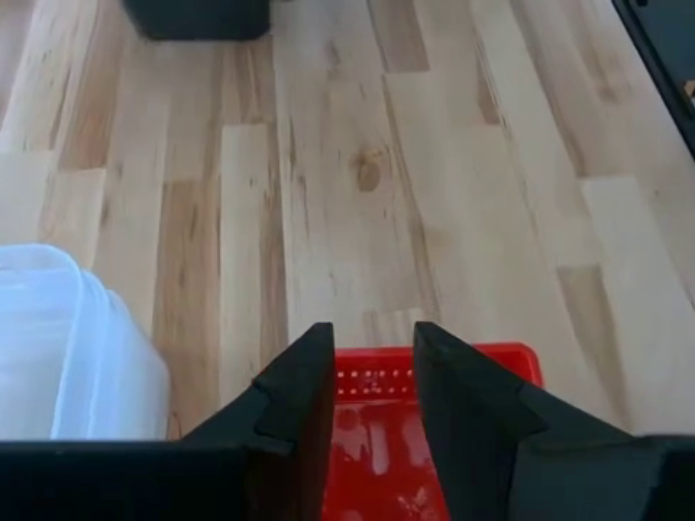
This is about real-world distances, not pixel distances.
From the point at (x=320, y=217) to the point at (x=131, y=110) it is 19 cm.
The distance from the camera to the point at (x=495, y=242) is 33 cm.
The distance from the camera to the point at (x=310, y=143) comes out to 36 cm.
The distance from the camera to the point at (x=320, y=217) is 33 cm.
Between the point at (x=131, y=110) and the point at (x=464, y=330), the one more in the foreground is the point at (x=464, y=330).
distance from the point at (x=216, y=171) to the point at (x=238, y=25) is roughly 15 cm
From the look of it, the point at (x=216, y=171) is 35 cm from the camera.
